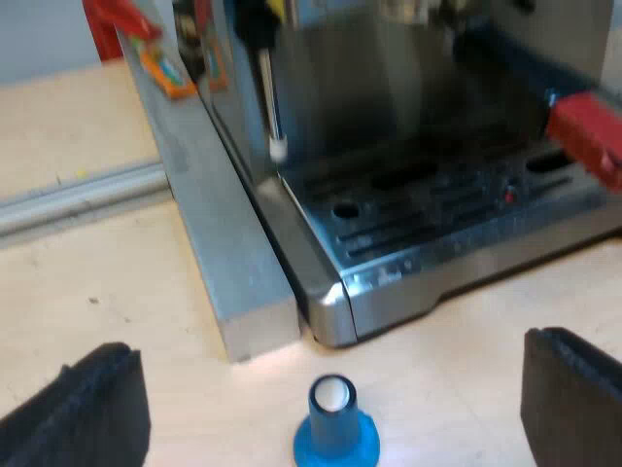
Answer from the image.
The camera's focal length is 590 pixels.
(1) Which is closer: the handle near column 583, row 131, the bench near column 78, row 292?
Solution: The handle.
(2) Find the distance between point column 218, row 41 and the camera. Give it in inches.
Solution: 16.3 inches.
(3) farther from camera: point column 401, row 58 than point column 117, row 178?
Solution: No.
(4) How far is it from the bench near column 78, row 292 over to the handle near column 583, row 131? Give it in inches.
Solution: 14.4 inches.
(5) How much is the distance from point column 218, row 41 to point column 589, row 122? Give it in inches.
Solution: 10.5 inches.
